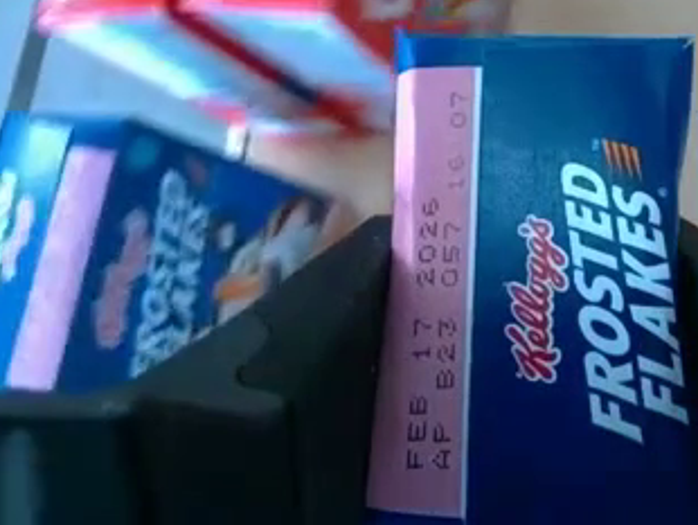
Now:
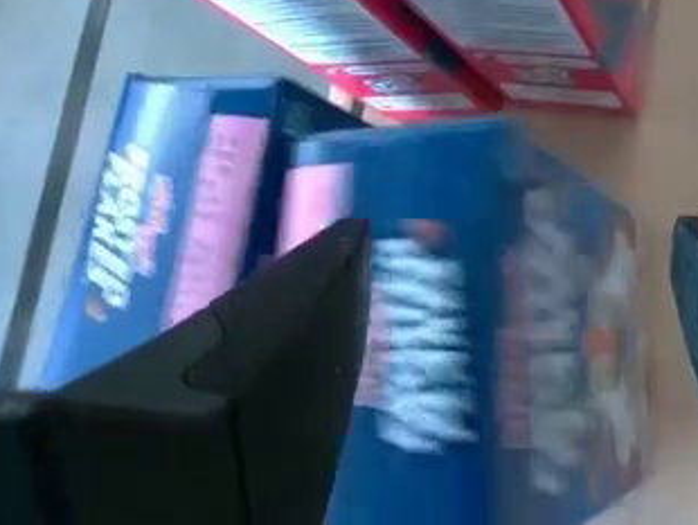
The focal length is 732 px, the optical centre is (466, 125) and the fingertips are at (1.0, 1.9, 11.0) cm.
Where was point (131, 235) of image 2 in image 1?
[0, 247]
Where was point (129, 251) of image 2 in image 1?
out of view
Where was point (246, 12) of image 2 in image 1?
[116, 53]
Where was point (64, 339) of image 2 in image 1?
out of view
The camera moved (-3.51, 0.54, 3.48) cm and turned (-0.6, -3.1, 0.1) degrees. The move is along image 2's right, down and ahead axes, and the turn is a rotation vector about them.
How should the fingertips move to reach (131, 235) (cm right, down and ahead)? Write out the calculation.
In image 1: (0, 247)
Lens distortion: small
Without the rotation = (0, 247) rotated by (0.6, 3.1, -0.1) degrees = (55, 236)
Parallax in x = 55 - 131 = -76 px
Pixels from centre = 55 - 466 = -411 px
Depth = (focal length * move right - pixels from centre * move ahead) / parallax = (732 * (-3.51) - (-411) * 3.48) / (-76) = (-2569.32 - (-1430.28)) / (-76) = -1139.04 / (-76) = 15.0 cm
Right of the camera = (x - centre x) * depth / focal length = (131 - 466) * 15.0 / 732 = -6.9 cm
Down from the camera = (y - centre y) * depth / focal length = (235 - 125) * 15.0 / 732 = 2.3 cm
Offset = (right, down, depth) - fingertips = (-6.9, 2.3, 15.0) - (1.0, 1.9, 11.0) = (-7.9, 0.4, 4.0) cm
If I closed now, would that point be between the fingertips? no
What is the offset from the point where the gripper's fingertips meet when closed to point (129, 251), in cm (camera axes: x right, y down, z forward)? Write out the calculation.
In image 1: out of view, so can't triangulate
Depth ≈ 14.1 cm
Right of the camera = (x - centre x) * depth / focal length = (129 - 466) * 14.1 / 732 = -6.5 cm
Down from the camera = (y - centre y) * depth / focal length = (251 - 125) * 14.1 / 732 = 2.4 cm
Offset = (right, down, depth) - fingertips = (-6.5, 2.4, 14.1) - (1.0, 1.9, 11.0) = (-7.5, 0.5, 3.1) cm
If I closed now, would that point be between the fingertips? no
